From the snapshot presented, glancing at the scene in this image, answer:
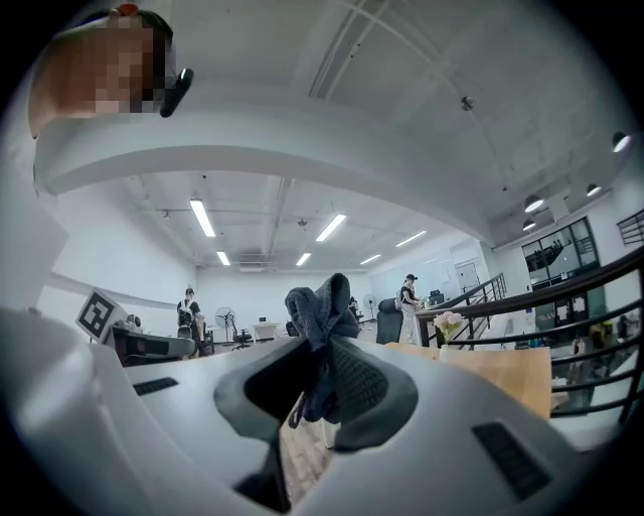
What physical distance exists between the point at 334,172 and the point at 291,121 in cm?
61.3

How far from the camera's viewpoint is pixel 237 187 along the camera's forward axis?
252.0 cm

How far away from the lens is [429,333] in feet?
3.378

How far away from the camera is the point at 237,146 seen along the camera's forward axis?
2.506 ft

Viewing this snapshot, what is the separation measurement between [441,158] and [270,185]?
3.373 m

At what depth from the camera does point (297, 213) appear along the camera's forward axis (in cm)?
370.2

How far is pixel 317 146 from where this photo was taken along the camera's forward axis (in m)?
1.034

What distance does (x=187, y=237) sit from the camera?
11.429 feet

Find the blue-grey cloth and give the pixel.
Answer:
(321, 307)

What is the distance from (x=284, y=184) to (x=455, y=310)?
3035mm

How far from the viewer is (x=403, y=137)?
1914 millimetres

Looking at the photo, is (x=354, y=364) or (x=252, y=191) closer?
(x=354, y=364)

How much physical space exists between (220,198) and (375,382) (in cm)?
358.2

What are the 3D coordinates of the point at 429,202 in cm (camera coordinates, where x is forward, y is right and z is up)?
(158.6, 133.2, 72.8)

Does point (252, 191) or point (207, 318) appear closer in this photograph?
point (252, 191)

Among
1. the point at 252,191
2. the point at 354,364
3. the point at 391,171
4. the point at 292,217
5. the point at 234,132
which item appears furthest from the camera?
the point at 292,217

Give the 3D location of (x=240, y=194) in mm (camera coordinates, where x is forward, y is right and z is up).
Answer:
(2682, -1610, 1332)

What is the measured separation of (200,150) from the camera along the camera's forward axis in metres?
0.692
